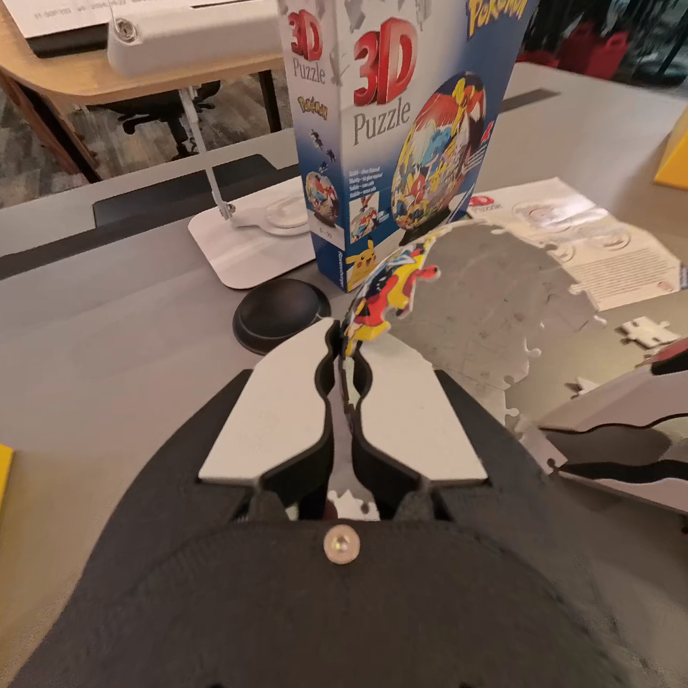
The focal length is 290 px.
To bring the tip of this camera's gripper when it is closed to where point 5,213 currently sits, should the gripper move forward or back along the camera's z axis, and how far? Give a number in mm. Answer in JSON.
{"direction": "forward", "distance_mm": 261}

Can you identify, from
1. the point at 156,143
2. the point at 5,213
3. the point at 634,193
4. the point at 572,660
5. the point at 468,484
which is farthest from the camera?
the point at 156,143

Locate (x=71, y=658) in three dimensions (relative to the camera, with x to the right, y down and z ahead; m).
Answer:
(-0.036, 0.042, 0.038)

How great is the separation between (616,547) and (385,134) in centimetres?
28.7

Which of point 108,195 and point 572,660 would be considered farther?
point 108,195

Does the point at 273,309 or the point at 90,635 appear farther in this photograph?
the point at 273,309

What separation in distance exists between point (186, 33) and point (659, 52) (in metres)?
4.781

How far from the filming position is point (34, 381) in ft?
0.800

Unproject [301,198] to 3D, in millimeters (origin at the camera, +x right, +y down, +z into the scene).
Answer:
(-54, -186, 368)

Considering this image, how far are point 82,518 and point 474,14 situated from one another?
40.6 centimetres

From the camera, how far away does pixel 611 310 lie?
257 millimetres

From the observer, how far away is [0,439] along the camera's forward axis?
0.709ft

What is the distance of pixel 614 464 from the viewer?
0.518ft

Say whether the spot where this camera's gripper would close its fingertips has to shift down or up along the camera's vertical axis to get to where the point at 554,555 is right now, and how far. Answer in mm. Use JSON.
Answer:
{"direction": "down", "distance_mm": 48}

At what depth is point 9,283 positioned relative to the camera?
0.319 metres

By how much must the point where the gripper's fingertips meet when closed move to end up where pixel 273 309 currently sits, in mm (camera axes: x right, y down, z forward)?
(-64, -21, 119)

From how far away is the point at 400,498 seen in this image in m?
0.069

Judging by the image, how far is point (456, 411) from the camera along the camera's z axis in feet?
0.260

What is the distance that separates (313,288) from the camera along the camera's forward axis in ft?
0.921

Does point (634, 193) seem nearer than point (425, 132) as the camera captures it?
No

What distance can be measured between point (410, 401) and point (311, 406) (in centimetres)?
2.8

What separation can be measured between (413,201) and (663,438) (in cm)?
25.6

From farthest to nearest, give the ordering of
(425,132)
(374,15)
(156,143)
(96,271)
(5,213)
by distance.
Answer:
1. (156,143)
2. (5,213)
3. (96,271)
4. (425,132)
5. (374,15)

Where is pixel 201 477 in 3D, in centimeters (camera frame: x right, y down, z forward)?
(-3.1, 2.9, 6.3)

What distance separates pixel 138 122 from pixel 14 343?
1.613 meters

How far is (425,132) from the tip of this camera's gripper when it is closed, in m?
0.180

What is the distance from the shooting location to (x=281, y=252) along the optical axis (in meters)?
0.321
